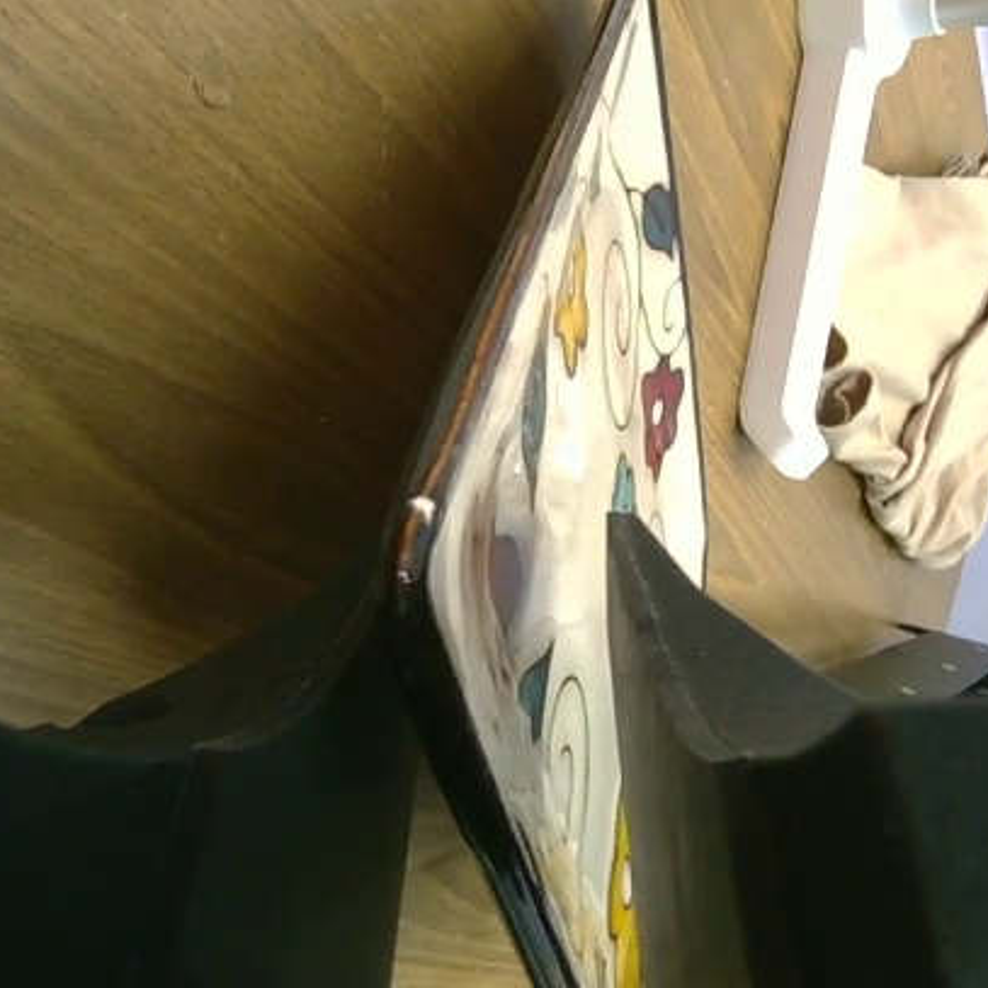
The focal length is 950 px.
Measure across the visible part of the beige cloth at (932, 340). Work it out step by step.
Actual size ≈ 22.3 cm
Opposite edges: (893, 538), (969, 159)
Size in pixels = √((969 - 893)² + (538 - 159)²) = 387 px
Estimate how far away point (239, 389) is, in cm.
18.0
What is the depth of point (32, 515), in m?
0.151
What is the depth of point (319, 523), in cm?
20.1
